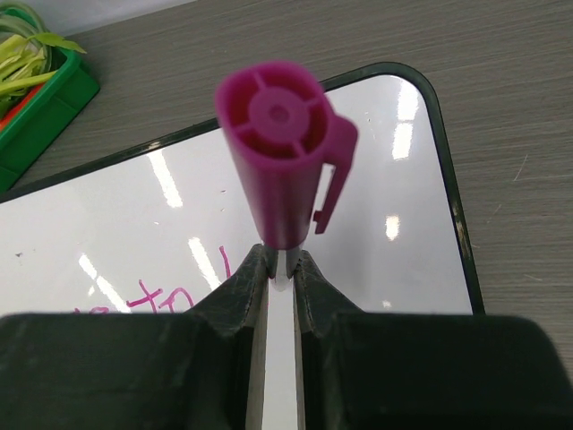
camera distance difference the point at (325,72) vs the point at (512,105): 76 millimeters.
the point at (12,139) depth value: 457 millimeters.
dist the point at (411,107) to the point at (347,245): 73 millimeters.
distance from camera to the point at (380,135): 165 millimeters.
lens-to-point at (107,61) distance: 526 millimeters.
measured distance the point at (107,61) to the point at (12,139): 175 millimeters.
